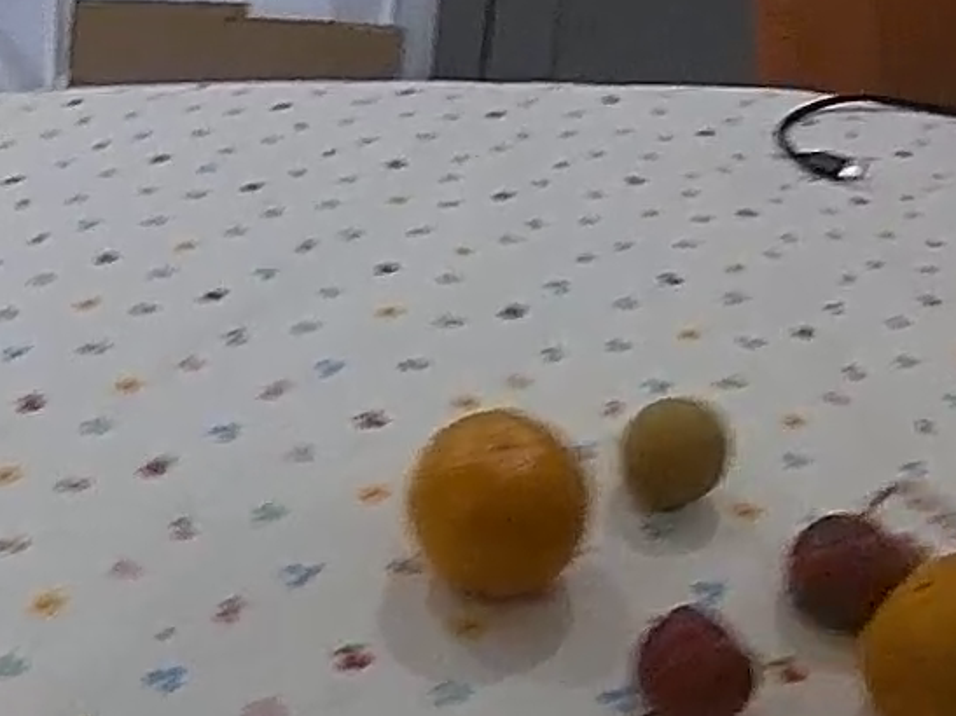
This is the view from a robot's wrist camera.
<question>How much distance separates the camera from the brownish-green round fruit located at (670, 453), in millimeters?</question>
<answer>Approximately 301 mm.</answer>
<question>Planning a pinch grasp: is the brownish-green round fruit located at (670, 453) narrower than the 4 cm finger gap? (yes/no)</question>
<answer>Yes</answer>
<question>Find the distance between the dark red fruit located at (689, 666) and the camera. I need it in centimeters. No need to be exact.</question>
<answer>Roughly 24 cm from the viewpoint.</answer>
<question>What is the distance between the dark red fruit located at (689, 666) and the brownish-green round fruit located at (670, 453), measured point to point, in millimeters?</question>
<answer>Around 73 mm, point to point.</answer>
